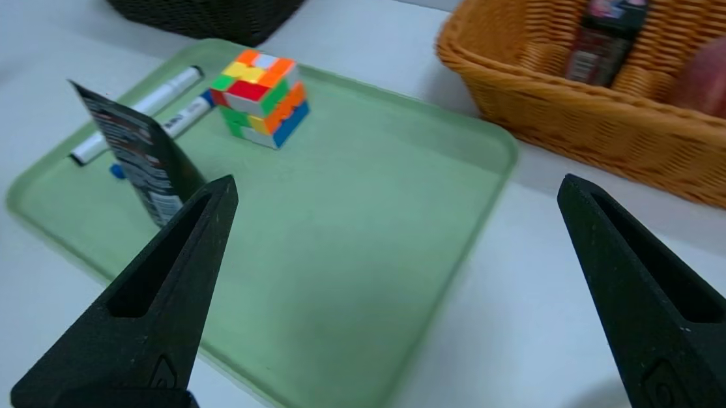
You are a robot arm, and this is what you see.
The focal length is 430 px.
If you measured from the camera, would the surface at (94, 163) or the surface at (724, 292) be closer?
surface at (724, 292)

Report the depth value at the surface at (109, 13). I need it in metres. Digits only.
0.570

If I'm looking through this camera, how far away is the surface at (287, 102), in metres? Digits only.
0.373

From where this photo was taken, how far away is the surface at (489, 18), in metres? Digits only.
0.362

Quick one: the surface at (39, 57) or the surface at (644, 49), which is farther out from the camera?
surface at (39, 57)

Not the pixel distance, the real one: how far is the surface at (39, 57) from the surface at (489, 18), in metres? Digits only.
0.525

